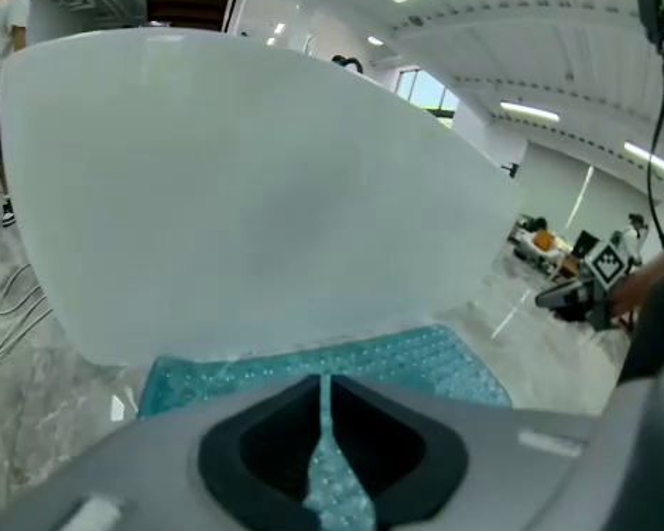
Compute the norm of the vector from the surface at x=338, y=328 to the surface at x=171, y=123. It's about 51.2 cm.
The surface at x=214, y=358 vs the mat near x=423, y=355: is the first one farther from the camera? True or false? false
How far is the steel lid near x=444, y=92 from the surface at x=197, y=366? I don't see any steel lid in this image.
